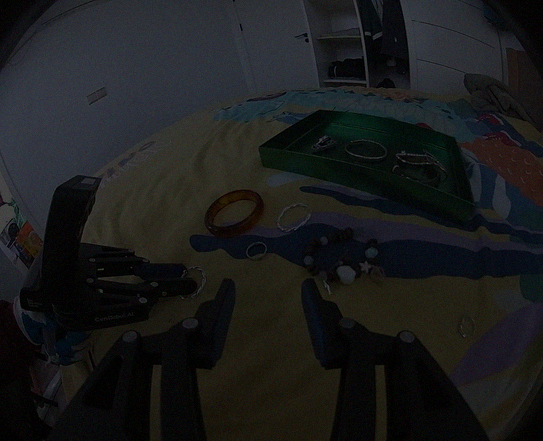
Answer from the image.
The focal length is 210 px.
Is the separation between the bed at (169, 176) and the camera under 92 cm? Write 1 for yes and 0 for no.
1

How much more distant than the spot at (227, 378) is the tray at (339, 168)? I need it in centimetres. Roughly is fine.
11 cm

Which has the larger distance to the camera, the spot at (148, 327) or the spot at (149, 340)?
the spot at (148, 327)

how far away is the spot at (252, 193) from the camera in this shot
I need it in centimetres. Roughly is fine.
26 cm

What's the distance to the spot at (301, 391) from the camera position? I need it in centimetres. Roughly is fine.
11 cm

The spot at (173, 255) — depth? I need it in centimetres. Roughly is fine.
23 cm

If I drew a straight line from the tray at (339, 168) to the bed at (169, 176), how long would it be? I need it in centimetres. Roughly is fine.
32 cm

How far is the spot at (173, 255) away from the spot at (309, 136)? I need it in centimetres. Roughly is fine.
31 cm

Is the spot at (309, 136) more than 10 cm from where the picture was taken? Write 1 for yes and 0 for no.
1

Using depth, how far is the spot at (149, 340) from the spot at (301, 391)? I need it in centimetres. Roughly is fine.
10 cm

